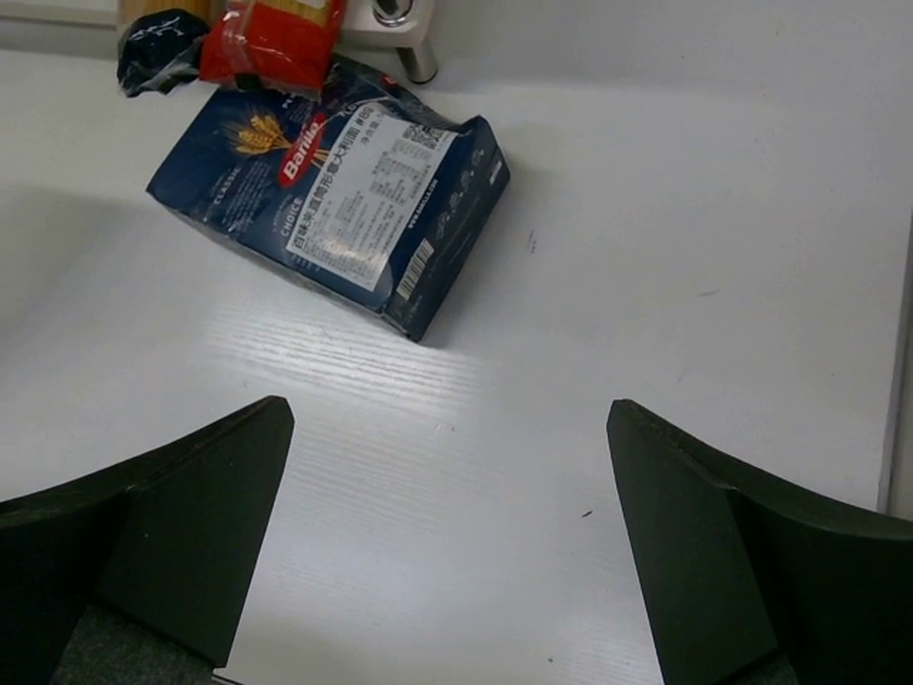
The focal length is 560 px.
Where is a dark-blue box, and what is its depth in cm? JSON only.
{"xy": [363, 193], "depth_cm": 32.8}
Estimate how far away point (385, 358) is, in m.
0.396
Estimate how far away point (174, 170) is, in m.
0.370
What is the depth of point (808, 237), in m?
0.361
